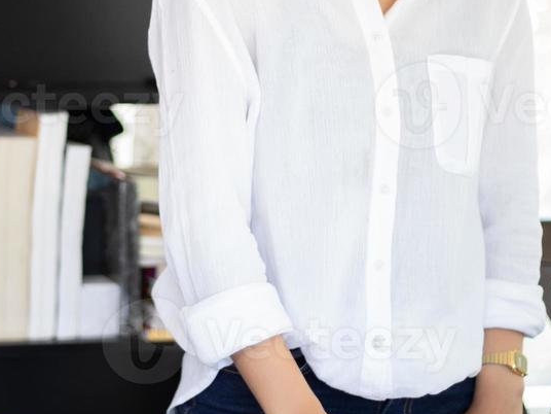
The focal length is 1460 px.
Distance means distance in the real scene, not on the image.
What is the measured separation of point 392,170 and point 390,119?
6 cm

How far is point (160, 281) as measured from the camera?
5.43 feet

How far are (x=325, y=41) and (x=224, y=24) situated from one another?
0.39 ft

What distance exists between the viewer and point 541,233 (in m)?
1.81

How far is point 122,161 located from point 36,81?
23 centimetres

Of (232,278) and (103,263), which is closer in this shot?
(232,278)

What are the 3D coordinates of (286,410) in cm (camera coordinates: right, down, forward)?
(1, 20, 148)

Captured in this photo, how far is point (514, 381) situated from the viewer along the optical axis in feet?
5.56

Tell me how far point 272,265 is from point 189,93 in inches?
8.2

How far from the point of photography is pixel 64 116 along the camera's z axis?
249 cm

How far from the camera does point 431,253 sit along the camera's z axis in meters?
1.65

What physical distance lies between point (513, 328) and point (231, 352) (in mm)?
405

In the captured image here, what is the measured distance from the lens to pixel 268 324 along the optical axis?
148 centimetres

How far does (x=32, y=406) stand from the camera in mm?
2799

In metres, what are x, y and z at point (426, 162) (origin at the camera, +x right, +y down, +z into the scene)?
(0.17, -0.05, 1.65)

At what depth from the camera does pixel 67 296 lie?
2.55m

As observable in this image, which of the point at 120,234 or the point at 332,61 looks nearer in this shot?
the point at 332,61

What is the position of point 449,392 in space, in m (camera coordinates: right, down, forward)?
(0.20, 0.21, 1.68)

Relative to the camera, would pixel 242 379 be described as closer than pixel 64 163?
Yes

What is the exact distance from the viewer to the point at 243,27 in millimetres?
1575

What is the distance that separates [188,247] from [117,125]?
49.4 inches
